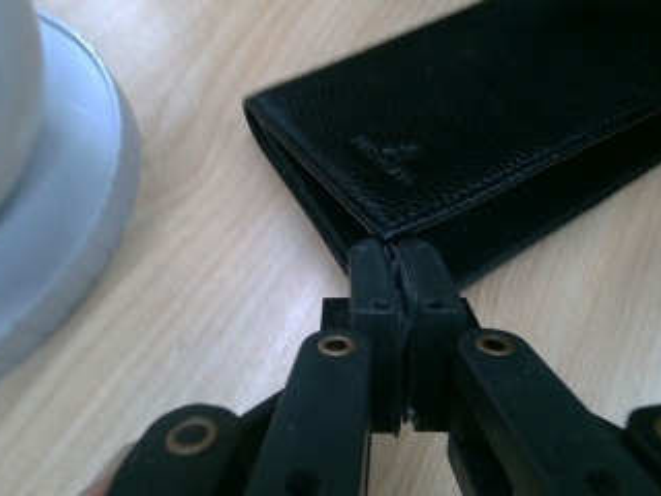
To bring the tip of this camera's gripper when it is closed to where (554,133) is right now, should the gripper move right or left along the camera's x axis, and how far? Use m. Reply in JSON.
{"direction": "right", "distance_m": 0.046}

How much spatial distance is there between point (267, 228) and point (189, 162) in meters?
0.04

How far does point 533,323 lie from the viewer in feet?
0.46

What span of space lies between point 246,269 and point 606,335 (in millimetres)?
117

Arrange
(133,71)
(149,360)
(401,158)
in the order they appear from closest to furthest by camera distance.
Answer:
1. (401,158)
2. (149,360)
3. (133,71)

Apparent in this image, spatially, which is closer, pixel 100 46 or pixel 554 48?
pixel 554 48

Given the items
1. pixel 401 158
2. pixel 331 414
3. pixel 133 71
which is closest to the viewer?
pixel 331 414

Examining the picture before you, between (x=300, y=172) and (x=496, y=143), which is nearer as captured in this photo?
(x=496, y=143)

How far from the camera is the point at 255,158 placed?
0.548 ft

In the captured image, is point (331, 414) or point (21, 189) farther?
point (21, 189)

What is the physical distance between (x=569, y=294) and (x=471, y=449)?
0.10 metres

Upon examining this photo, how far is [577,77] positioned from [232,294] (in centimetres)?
12.9

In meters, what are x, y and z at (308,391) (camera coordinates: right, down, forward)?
(-0.003, 0.020, 0.062)

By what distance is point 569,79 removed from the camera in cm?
13.7

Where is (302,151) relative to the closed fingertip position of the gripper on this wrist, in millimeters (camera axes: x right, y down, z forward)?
(-20, -33, 6)

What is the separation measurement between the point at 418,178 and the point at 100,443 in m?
0.11

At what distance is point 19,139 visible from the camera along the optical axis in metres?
0.12

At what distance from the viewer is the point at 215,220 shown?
6.16 inches

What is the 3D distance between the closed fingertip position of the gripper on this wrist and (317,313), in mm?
36

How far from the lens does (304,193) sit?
0.483ft

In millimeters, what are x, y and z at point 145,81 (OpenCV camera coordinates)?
(-75, -67, 183)

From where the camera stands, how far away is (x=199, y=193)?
161 millimetres

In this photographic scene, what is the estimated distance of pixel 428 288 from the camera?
0.08m

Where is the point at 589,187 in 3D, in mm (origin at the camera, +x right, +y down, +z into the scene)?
(92, -22, 155)

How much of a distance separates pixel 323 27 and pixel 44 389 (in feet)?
0.56

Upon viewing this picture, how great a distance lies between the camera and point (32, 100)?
0.385 feet

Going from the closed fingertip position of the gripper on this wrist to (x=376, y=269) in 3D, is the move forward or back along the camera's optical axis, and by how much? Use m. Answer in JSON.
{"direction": "back", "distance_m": 0.024}
